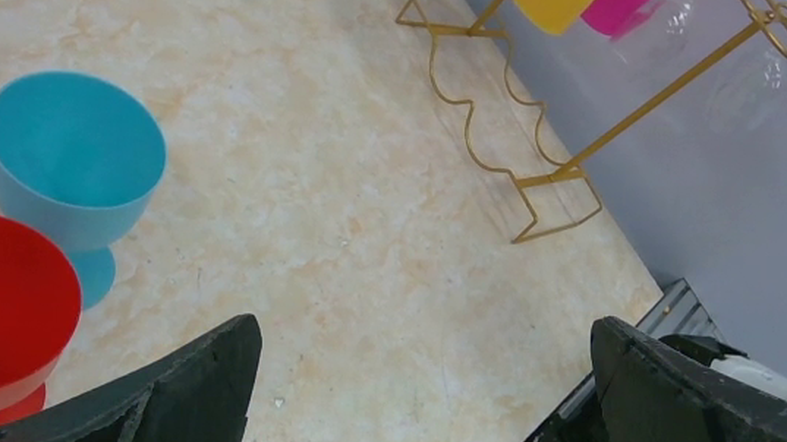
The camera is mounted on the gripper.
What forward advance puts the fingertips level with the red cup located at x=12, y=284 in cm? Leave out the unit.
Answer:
8.7
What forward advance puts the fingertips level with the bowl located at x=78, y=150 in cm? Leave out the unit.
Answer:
18.7
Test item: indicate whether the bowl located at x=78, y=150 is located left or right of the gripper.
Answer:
left
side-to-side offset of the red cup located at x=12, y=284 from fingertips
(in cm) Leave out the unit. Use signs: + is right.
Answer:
-20.5
